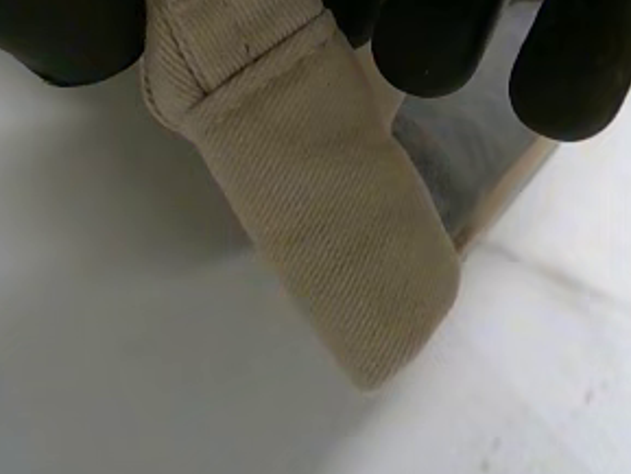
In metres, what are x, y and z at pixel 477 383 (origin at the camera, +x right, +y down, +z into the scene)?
(0.032, 0.029, 0.177)

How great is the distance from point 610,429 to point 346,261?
0.108 meters

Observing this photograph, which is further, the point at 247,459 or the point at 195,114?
the point at 247,459

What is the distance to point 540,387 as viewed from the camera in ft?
0.608

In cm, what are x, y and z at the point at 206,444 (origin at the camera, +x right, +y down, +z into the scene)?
(-1.7, 3.2, 14.0)

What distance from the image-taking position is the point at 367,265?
0.105 metres

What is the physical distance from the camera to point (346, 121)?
0.327 ft

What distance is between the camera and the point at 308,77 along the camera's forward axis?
9.6 centimetres

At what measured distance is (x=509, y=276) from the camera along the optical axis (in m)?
0.204

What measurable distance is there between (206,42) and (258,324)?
7.8cm

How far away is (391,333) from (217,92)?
0.125 feet

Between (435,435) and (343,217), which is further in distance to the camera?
(435,435)

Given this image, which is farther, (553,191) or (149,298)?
(553,191)

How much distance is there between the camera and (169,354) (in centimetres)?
14.6

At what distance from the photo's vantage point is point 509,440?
0.564ft

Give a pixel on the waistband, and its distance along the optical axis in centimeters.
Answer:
(269,99), 9.5 centimeters

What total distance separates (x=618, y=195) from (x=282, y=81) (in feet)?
0.603

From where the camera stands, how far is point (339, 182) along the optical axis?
0.101m
